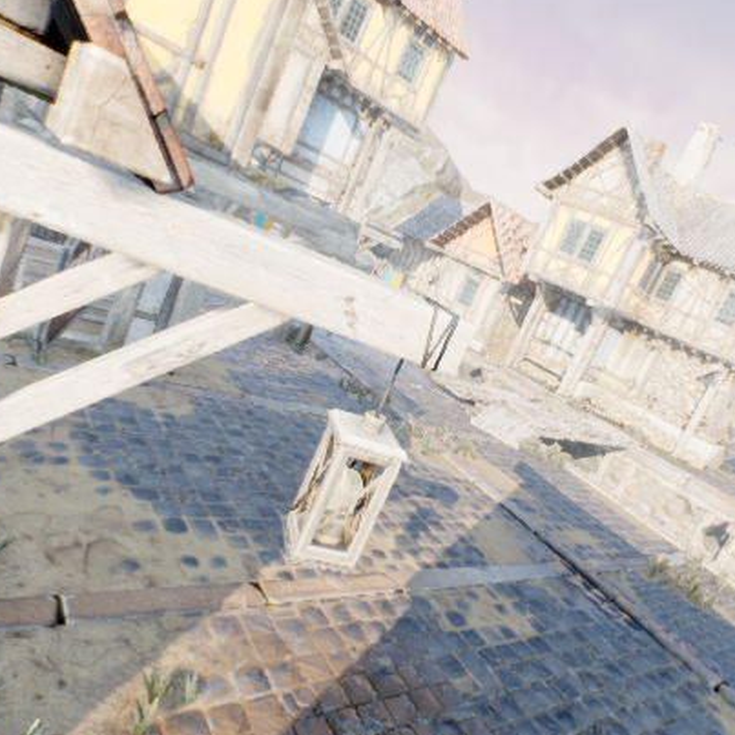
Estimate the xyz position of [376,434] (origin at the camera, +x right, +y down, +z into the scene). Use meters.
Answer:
(0.05, 0.26, 2.27)

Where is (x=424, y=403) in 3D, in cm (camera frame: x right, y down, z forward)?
(132, 82, 1293)

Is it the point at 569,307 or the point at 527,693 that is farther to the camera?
the point at 569,307

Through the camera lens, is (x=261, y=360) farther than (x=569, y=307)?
No

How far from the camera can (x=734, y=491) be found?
18.8 metres

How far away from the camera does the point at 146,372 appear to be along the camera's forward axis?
187cm

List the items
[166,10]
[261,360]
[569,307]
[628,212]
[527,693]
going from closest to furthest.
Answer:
[527,693] < [166,10] < [261,360] < [628,212] < [569,307]

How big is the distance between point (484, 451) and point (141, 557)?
301 inches

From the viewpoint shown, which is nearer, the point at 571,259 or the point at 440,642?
the point at 440,642

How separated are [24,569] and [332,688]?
2257 mm

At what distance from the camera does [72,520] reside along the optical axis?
496 centimetres

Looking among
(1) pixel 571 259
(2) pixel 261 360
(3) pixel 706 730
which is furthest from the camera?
(1) pixel 571 259

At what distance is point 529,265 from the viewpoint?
73.0 feet

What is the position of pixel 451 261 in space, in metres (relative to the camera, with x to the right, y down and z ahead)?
(4.11, -5.01, 27.39)

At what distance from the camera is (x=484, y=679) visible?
488 centimetres

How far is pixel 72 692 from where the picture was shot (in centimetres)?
355

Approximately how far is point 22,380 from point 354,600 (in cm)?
439

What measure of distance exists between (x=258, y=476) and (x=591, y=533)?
5737 mm

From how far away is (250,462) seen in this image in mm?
7075

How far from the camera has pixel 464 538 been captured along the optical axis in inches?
287

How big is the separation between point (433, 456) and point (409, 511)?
245 centimetres

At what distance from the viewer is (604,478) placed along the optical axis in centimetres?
1926

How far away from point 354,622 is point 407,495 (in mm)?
3020
